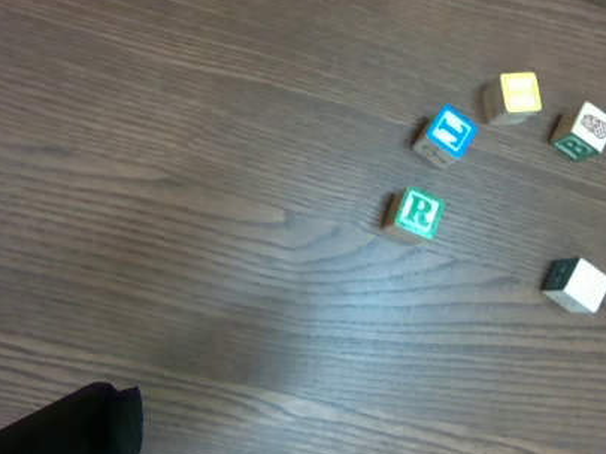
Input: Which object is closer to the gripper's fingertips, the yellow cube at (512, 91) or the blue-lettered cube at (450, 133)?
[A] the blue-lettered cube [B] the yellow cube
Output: A
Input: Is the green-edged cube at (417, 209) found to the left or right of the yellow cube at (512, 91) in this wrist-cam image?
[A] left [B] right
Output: A
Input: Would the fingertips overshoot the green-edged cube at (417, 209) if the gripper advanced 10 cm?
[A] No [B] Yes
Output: A
